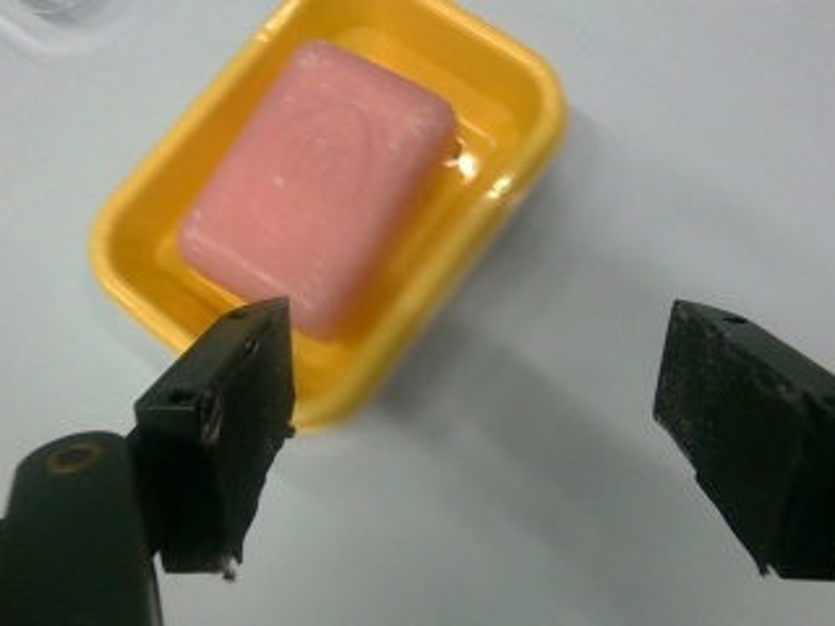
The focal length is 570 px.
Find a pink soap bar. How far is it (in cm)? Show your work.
Location: (340, 147)
Opposite edges: (241, 135), (391, 230)
Apparent span = √((391 − 241)² + (230 − 135)²) = 178 px
Actual span ≈ 5.0 cm
Distance = focal length × actual span ÷ apparent span = 570 × 5.0 ÷ 178 = 16.0 cm
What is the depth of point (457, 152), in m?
0.18
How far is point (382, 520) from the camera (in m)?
0.17
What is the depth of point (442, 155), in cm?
15.9
